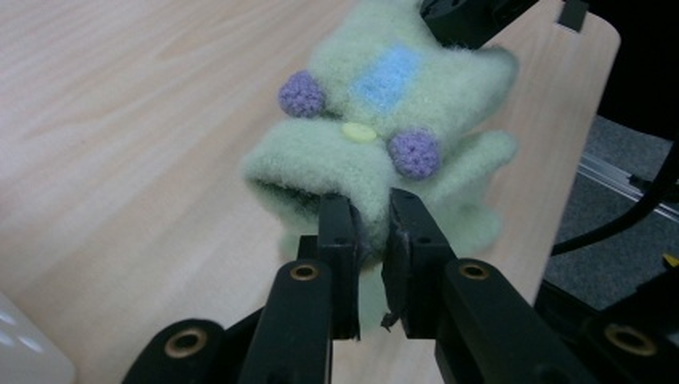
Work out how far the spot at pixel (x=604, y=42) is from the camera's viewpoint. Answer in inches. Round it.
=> Maybe 11 in.
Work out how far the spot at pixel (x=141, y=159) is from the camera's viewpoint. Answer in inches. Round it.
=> Maybe 7 in.
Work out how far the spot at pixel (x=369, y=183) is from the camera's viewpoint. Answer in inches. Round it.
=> Maybe 4 in.
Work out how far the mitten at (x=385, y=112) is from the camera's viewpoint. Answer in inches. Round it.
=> Maybe 4 in.
